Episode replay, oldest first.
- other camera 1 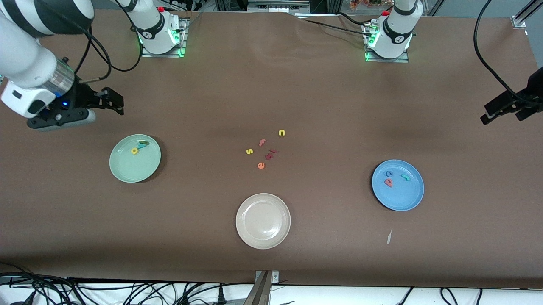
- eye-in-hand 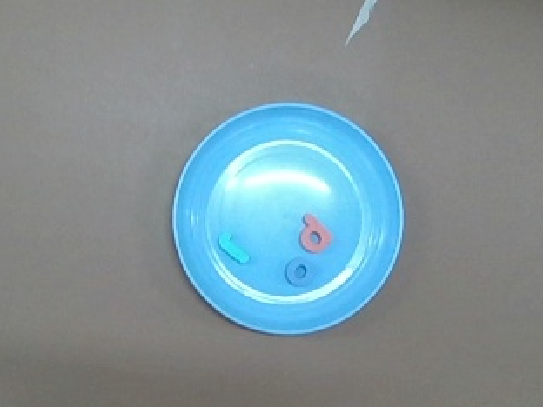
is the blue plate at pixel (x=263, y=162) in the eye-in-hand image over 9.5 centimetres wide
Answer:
yes
